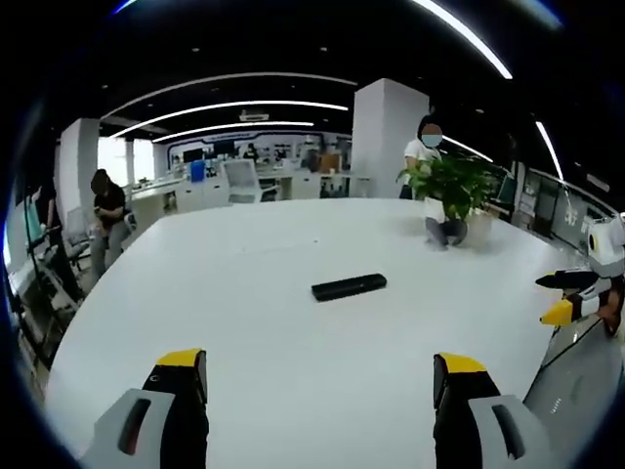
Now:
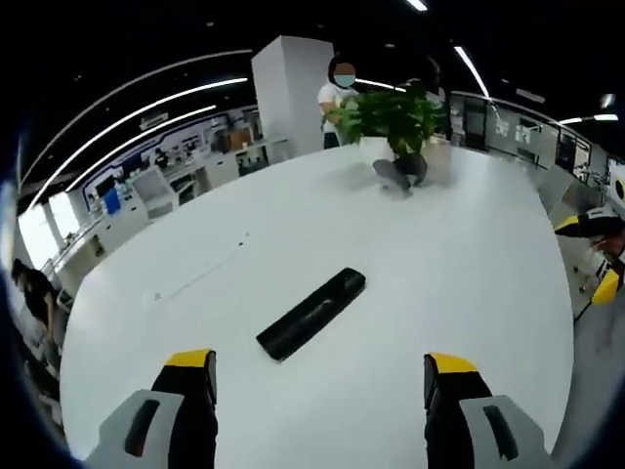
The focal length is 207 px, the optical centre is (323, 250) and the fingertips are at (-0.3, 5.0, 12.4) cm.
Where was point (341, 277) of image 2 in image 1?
[373, 276]
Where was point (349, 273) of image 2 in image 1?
[379, 276]
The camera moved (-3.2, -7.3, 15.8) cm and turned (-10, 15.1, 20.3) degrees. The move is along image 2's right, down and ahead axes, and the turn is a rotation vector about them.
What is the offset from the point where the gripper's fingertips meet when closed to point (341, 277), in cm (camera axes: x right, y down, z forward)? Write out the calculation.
Same point in image 1: (373, 276)
Lens distortion: small
With the camera's turn undone = (373, 276) rotated by (10, -15.1, -20.3) degrees = (318, 231)
Parallax in y = 231 − 277 = -46 px
Pixels from centre = 231 − 250 = -19 px
Depth = (focal length × move down − pixels from centre × move ahead) / parallax = (207 × (-7.3) − (-19) × 15.8) / (-46) = (-1511.1 − (-300.2)) / (-46) = -1210.9 / (-46) = 26.3 cm
Right of the camera = (x − centre x) × depth / focal length = (341 − 323) × 26.3 / 207 = 2.3 cm
Down from the camera = (y − centre y) × depth / focal length = (277 − 250) × 26.3 / 207 = 3.4 cm
From the fingertips = (right, down, depth) − fingertips = (2.3, 3.4, 26.3) − (-0.3, 5.0, 12.4) = (2.6, -1.6, 13.9) cm
If I closed now, would that point be between the fingertips? no
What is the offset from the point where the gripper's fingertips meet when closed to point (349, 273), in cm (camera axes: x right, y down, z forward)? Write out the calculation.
Same point in image 1: (379, 276)
Lens distortion: small
With the camera's turn undone = (379, 276) rotated by (10, -15.1, -20.3) degrees = (323, 229)
Parallax in y = 229 − 273 = -44 px
Pixels from centre = 229 − 250 = -21 px
Depth = (focal length × move down − pixels from centre × move ahead) / parallax = (207 × (-7.3) − (-21) × 15.8) / (-44) = (-1511.1 − (-331.8)) / (-44) = -1179.3 / (-44) = 26.8 cm
Right of the camera = (x − centre x) × depth / focal length = (349 − 323) × 26.8 / 207 = 3.4 cm
Down from the camera = (y − centre y) × depth / focal length = (273 − 250) × 26.8 / 207 = 3.0 cm
From the fingertips = (right, down, depth) − fingertips = (3.4, 3.0, 26.8) − (-0.3, 5.0, 12.4) = (3.7, -2.0, 14.4) cm
If I closed now, would that point be between the fingertips? no
